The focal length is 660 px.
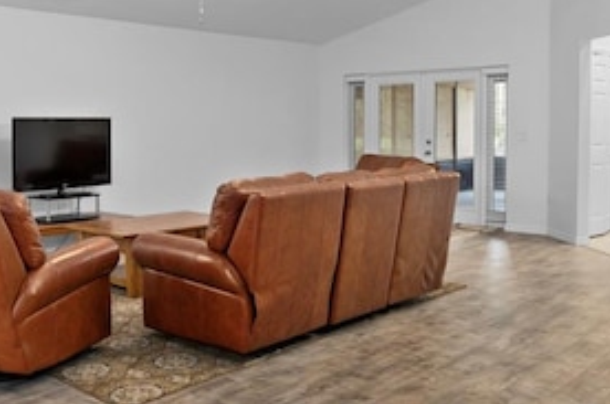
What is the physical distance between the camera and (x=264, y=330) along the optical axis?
3.72 m

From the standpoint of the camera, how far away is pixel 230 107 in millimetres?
8569

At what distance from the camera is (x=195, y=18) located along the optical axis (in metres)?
7.44

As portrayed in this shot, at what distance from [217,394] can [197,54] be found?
5.53 m

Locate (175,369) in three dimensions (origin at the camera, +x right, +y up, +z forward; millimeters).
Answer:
(-701, -878, 3565)

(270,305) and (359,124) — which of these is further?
(359,124)

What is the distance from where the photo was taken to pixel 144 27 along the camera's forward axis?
7.29 m

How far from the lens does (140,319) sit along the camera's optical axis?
4426 millimetres

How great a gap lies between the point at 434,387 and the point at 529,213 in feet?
17.4

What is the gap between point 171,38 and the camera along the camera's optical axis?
7.62m

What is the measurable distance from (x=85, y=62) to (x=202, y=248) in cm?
384

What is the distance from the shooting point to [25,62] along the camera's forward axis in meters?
6.15

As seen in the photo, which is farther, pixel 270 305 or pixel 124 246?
pixel 124 246

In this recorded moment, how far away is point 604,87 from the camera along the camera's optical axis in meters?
7.84

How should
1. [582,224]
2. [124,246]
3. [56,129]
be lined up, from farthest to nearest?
[582,224]
[56,129]
[124,246]

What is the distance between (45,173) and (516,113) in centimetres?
557

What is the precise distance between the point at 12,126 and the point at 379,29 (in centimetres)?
532

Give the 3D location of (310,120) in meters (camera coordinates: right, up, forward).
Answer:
(0.05, 1.25, 9.89)

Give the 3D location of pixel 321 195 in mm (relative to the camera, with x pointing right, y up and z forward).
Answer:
(78, 49, 3791)

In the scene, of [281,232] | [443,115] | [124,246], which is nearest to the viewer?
[281,232]

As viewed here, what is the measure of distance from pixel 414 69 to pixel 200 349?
6139mm

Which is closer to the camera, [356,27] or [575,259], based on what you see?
[575,259]

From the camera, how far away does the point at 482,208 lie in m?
8.79
